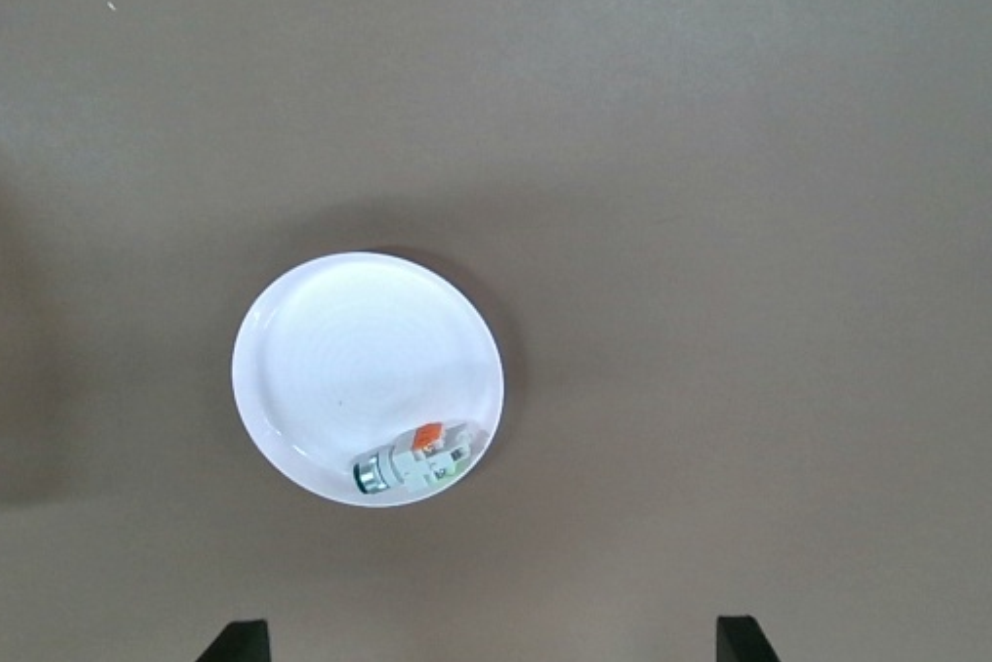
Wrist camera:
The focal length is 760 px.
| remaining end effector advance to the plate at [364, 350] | 36.0 cm |
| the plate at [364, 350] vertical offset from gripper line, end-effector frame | 2.1 cm up |
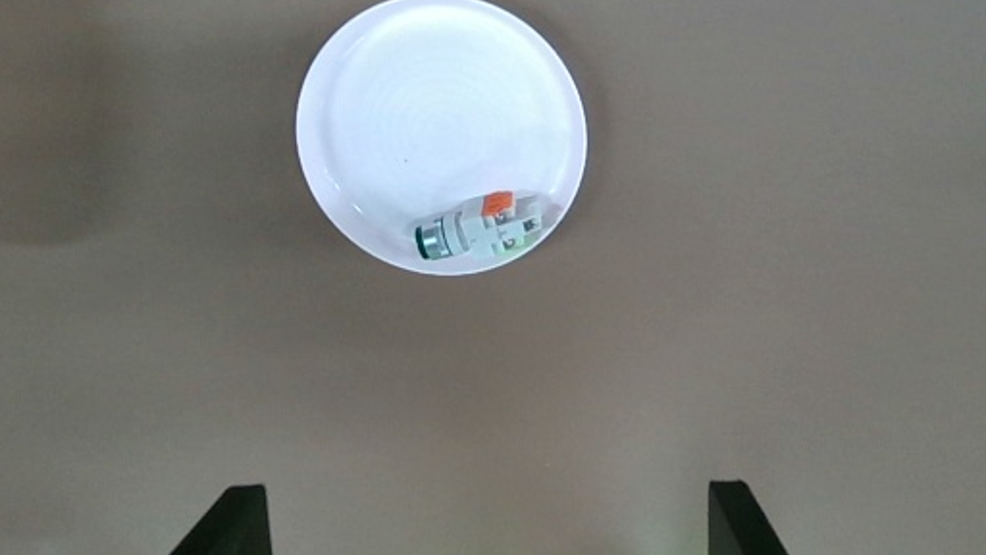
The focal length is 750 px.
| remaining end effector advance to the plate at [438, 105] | 32.5 cm |
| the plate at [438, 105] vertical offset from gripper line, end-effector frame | 9.8 cm up |
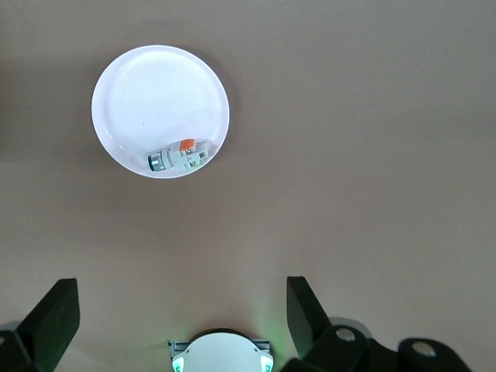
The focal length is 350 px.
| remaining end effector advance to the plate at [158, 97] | 32.4 cm |
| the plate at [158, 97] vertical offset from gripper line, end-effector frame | 9.9 cm up |
